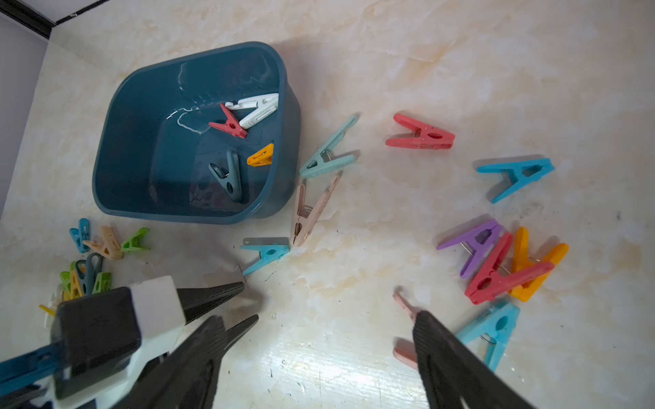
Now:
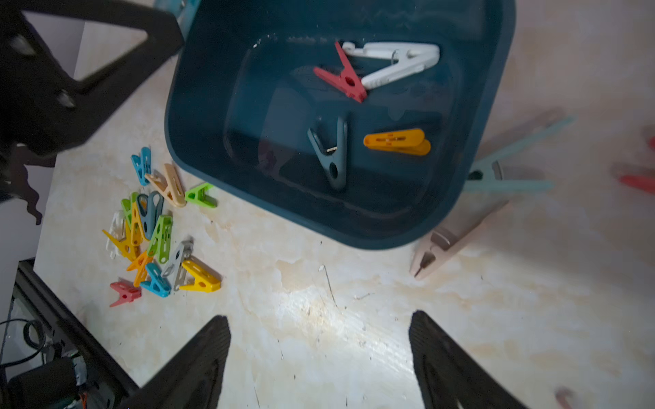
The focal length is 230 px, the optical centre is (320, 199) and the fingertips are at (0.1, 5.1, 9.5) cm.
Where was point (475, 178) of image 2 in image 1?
[313, 166]
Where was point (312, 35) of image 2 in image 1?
[207, 103]
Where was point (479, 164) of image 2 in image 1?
[314, 156]
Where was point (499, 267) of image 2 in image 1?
[345, 219]
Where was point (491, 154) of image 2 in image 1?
[319, 148]
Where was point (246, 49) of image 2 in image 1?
[160, 121]
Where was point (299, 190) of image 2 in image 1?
[212, 210]
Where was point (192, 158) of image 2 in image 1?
[118, 206]
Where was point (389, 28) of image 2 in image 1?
[251, 89]
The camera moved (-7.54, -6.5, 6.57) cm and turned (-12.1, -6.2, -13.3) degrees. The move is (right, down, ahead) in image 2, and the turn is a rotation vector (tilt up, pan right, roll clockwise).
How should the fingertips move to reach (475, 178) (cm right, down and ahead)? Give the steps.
In image 1: (313, 166)
Lens distortion: small
Corrected for the turn = (313, 166) rotated by (12.1, 6.2, 13.3) degrees = (352, 116)
Disparity in x = 352 - 475 = -123 px
Pixels from centre = 352 - 320 = 32 px
Depth = (focal length * move right - pixels from centre * move ahead) / disparity = (230 * (-7.54) - 32 * 6.57) / (-123) = (-1734.2 - 210.24) / (-123) = -1944.44 / (-123) = 15.8 cm
Right of the camera ~ 10.7 cm
Down from the camera ~ -1.3 cm
Offset = (right, down, depth) - fingertips = (10.7, -1.3, 15.8) - (0.1, 5.1, 9.5) = (10.6, -6.4, 6.3) cm
Between the fingers? no
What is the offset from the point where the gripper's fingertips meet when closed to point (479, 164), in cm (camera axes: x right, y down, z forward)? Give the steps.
In image 1: (314, 156)
Lens distortion: small
Corrected for the turn = (314, 156) rotated by (12.1, 6.2, 13.3) degrees = (356, 106)
Disparity in x = 356 - 479 = -123 px
Pixels from centre = 356 - 320 = 36 px
Depth = (focal length * move right - pixels from centre * move ahead) / disparity = (230 * (-7.54) - 36 * 6.57) / (-123) = (-1734.2 - 236.52) / (-123) = -1970.72 / (-123) = 16.0 cm
Right of the camera ~ 11.1 cm
Down from the camera ~ -2.2 cm
Offset = (right, down, depth) - fingertips = (11.1, -2.2, 16.0) - (0.1, 5.1, 9.5) = (11.0, -7.3, 6.5) cm
Between the fingers? no
